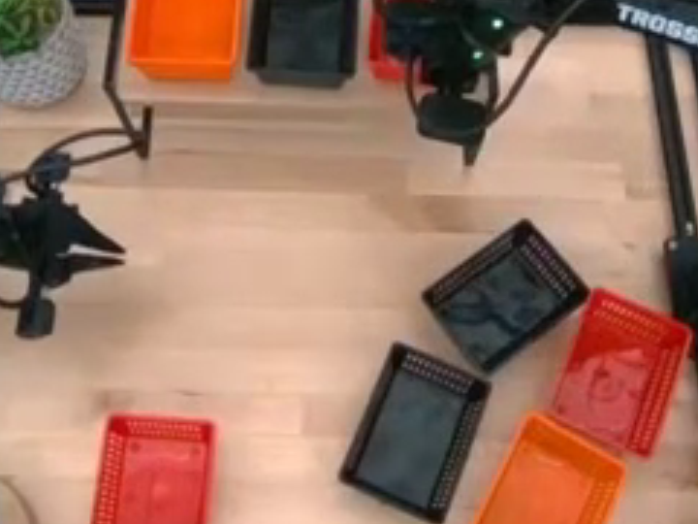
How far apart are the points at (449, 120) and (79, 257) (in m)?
0.383
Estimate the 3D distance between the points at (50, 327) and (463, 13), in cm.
47.4
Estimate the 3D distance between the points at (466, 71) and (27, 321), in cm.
47.2
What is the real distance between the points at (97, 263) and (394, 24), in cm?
37.6
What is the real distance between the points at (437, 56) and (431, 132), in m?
0.070
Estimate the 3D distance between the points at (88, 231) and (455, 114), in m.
0.380
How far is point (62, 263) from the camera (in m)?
0.897
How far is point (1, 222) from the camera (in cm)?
86.8
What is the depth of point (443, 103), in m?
0.859
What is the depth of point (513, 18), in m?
0.776
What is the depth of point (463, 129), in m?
0.857
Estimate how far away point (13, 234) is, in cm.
85.9
